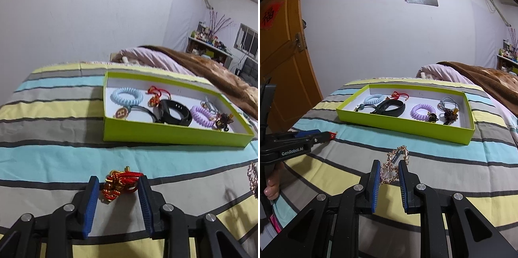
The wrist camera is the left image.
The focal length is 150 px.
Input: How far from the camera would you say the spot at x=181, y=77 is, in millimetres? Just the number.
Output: 410
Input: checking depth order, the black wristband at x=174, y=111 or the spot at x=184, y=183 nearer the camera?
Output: spot at x=184, y=183
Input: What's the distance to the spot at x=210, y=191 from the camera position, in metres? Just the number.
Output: 0.140
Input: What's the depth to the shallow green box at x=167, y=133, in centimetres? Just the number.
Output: 16.7
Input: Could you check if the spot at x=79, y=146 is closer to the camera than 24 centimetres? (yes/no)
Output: yes
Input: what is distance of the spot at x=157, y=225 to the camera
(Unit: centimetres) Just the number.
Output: 6.3
